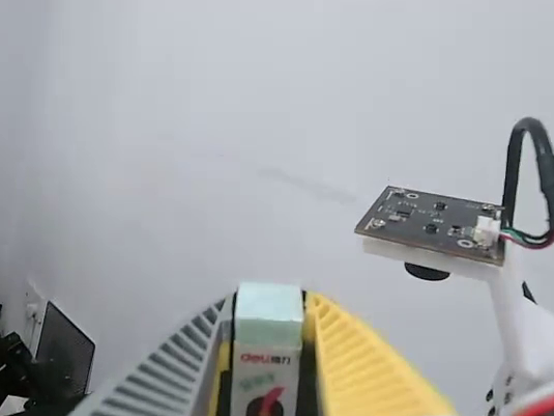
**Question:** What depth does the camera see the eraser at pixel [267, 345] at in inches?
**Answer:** 4.6 inches

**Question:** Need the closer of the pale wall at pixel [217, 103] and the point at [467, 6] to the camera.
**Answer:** the point at [467, 6]

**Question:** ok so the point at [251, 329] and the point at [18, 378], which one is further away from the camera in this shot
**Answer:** the point at [18, 378]

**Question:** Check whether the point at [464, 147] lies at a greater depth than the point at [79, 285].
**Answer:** no

